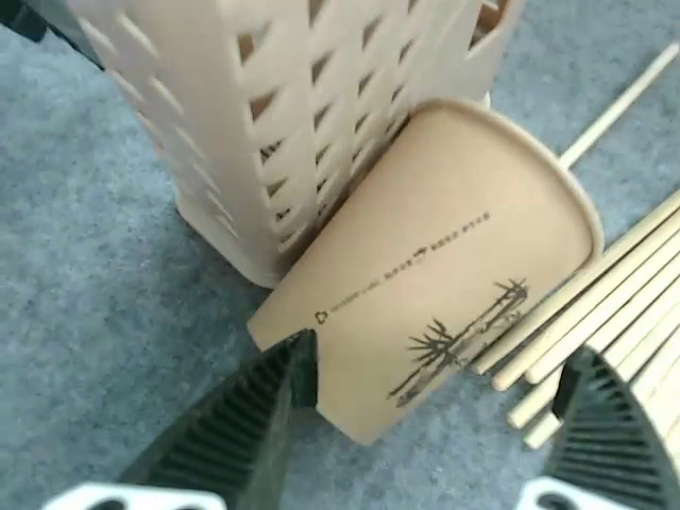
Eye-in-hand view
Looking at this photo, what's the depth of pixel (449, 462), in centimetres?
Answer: 15.9 centimeters
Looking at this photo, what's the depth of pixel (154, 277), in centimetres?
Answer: 17.5 centimeters
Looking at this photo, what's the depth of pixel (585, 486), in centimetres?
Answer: 7.7 centimeters
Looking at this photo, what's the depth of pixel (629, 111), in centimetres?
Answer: 22.4 centimeters
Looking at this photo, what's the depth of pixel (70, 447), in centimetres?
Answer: 15.4 centimeters
